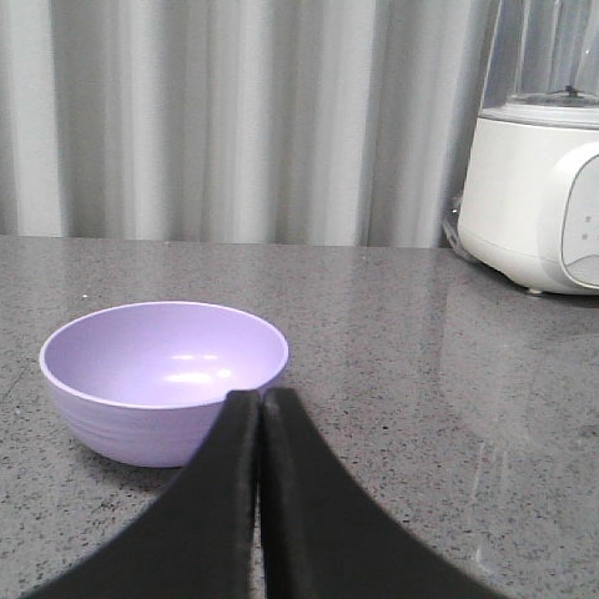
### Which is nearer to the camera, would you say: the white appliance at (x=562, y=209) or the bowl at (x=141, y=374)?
Between the white appliance at (x=562, y=209) and the bowl at (x=141, y=374), the one that comes first in depth is the bowl.

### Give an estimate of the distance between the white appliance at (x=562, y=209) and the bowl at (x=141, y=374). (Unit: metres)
The straight-line distance between the white appliance at (x=562, y=209) and the bowl at (x=141, y=374) is 0.407 metres.

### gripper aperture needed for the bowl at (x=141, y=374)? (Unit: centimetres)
Edge to edge, the bowl at (x=141, y=374) spans 11.0 centimetres.

